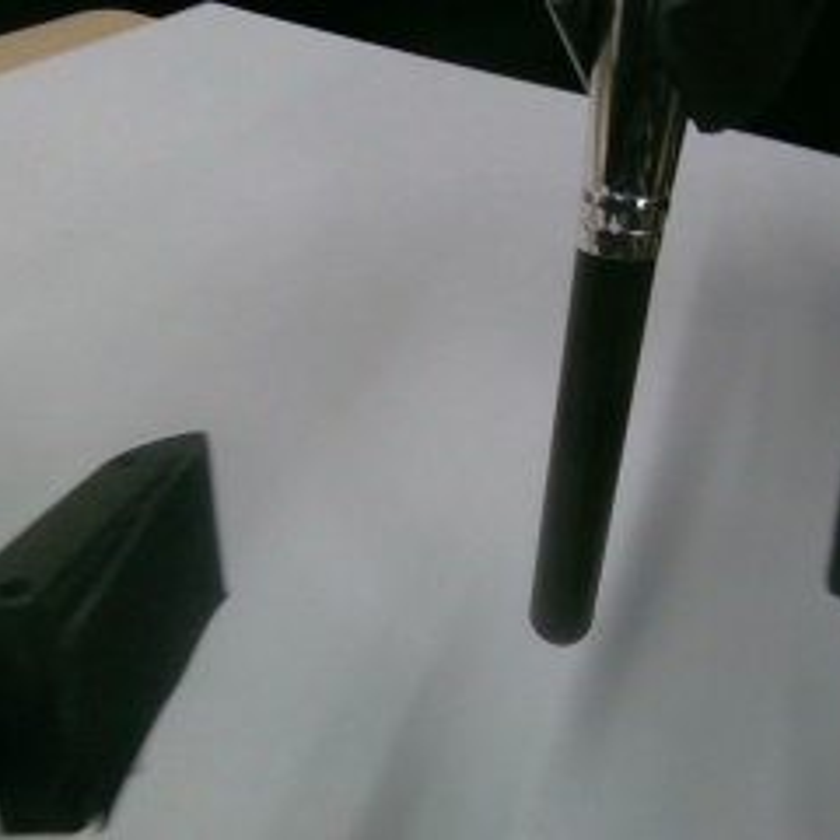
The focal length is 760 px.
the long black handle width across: 0.4 inches
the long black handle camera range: 4.2 inches
